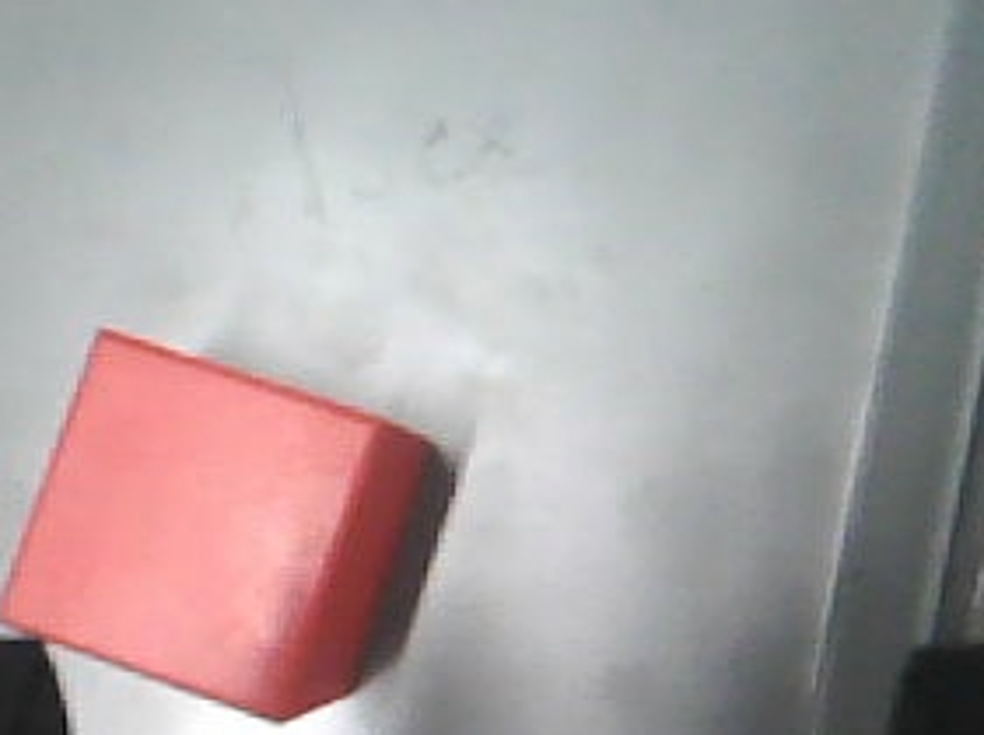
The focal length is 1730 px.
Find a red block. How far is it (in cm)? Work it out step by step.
Location: (218, 519)
Endpoints: (49, 472), (383, 588)
Apparent size = sqrt((383 - 49)**2 + (588 - 472)**2) = 354 px
True size ~ 4.1 cm
Depth = focal length * true size / apparent size = 1730 * 4.1 / 354 = 20.0 cm
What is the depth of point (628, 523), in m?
0.22
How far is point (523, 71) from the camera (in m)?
0.24
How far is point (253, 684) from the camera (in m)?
0.19
